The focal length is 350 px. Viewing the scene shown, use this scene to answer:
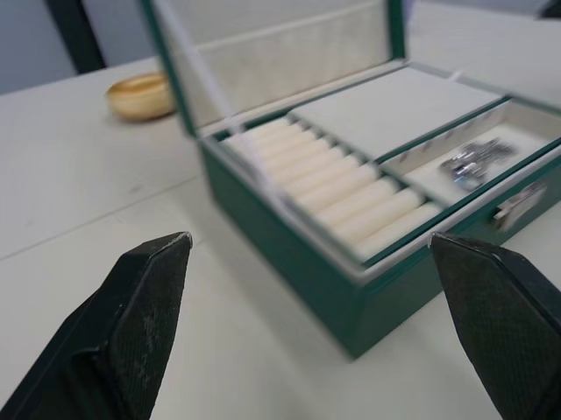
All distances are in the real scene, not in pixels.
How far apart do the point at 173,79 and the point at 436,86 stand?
206 millimetres

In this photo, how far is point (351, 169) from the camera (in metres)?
0.208

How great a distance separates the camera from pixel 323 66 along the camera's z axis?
303 millimetres

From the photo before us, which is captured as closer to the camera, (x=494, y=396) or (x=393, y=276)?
(x=494, y=396)

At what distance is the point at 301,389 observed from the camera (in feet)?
0.552

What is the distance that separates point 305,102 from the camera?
10.86 inches

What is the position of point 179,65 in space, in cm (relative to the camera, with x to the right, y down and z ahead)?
(-7.1, -10.2, 24.4)

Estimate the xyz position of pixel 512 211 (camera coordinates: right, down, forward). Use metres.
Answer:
(0.120, 0.001, 0.178)

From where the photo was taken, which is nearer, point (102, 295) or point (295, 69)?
point (102, 295)

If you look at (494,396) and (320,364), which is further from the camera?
(320,364)

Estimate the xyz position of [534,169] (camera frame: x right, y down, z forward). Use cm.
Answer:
(14.1, -2.3, 19.1)

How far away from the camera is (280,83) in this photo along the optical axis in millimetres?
288

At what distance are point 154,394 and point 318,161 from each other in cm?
16.8

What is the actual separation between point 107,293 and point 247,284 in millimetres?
159

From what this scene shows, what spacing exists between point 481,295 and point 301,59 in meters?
0.261

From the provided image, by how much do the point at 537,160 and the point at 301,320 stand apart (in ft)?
0.537

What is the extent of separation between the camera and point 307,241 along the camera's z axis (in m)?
0.165

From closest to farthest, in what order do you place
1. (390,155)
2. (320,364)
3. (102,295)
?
(102,295) < (320,364) < (390,155)

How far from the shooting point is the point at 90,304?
0.205 feet

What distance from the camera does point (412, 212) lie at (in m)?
0.177

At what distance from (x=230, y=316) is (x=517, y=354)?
160 millimetres

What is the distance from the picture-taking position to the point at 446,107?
256 mm

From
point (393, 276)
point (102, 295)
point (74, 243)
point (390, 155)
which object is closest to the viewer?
point (102, 295)
